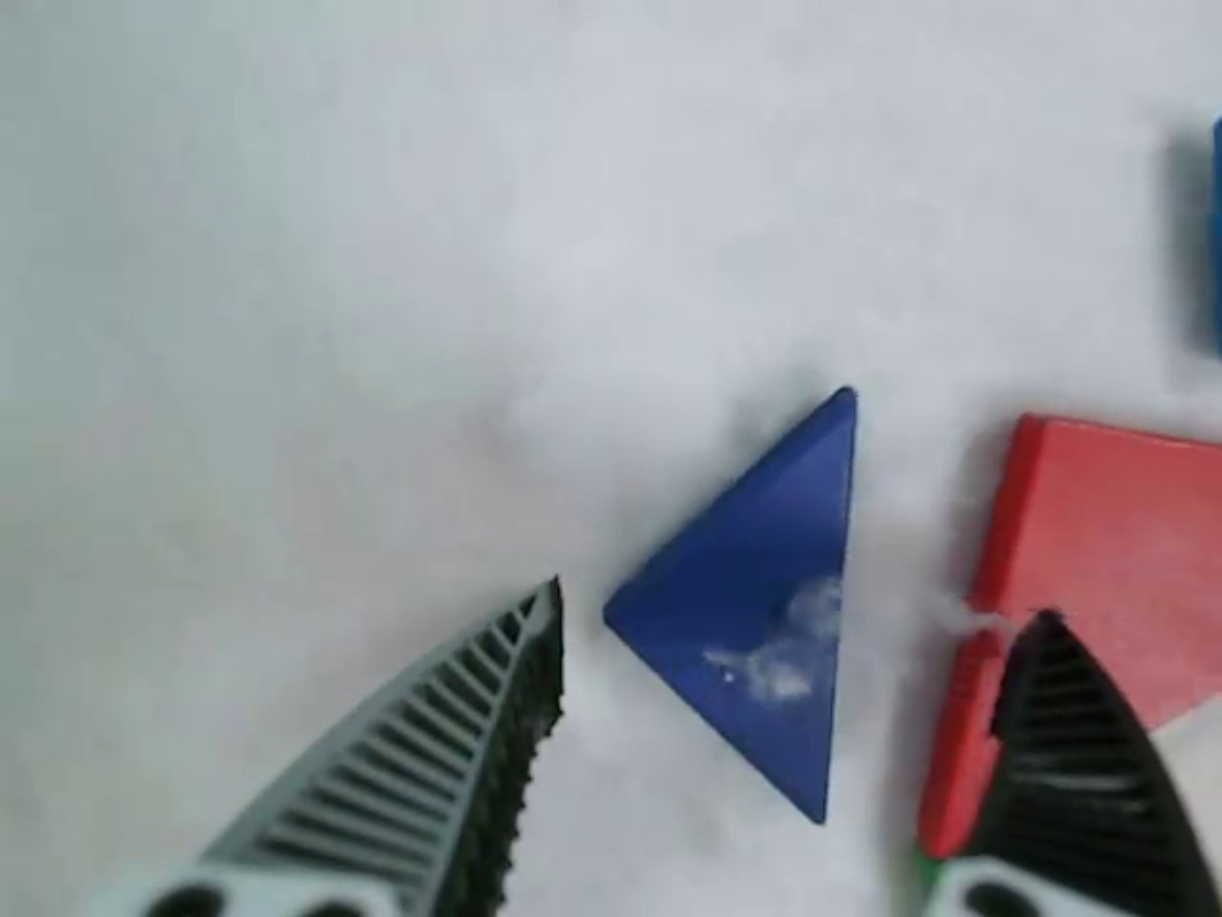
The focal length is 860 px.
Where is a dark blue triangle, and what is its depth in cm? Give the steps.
Pixel: (732, 612)
Edge pixels: (619, 588), (840, 606)
Apparent size = sqrt((840 - 619)**2 + (606 - 588)**2) = 222 px
Physical size ~ 3.2 cm
Distance = focal length * physical size / apparent size = 860 * 3.2 / 222 = 12.4 cm
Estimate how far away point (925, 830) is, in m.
0.132
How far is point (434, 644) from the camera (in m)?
0.131
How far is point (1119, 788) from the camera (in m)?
0.086
